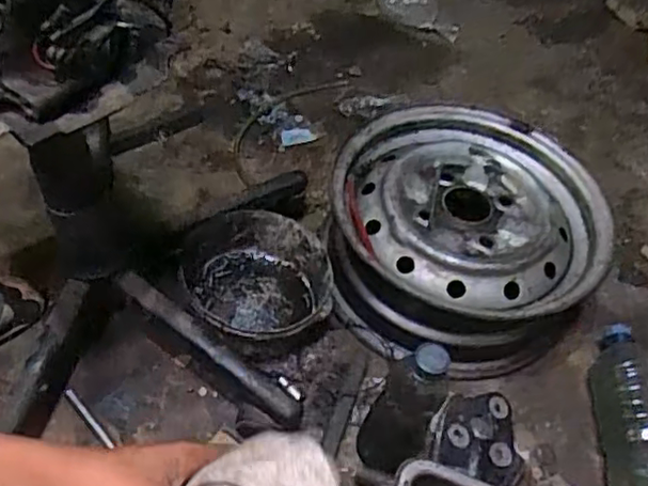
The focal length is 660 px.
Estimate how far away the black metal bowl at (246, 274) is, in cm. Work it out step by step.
Opposite edges: (178, 274), (332, 274)
Real size ≈ 20.2 cm
Size in the image = 332 - 178 = 154 px
Depth = focal length × real size / size in the image = 660 × 20.2 / 154 = 86.6 cm
